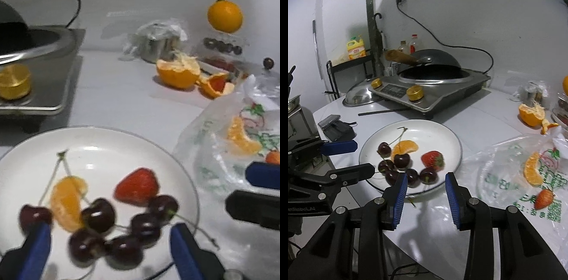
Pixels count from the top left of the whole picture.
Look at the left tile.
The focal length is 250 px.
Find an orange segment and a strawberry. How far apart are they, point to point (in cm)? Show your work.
Orange segment: pixel (70, 202), depth ≈ 20.1 cm
Strawberry: pixel (137, 185), depth ≈ 21.4 cm
Offset across the image ≈ 5.7 cm
Depth offset = 21.4 - 20.1 = 1.3 cm
Distance = √(offset across the image² + depth offset²) = √(5.7² + 1.3²) = 5.8 cm
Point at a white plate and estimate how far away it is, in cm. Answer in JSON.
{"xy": [94, 147], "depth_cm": 27.2}
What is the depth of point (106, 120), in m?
0.358
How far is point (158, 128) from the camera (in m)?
0.355
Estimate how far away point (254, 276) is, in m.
0.178
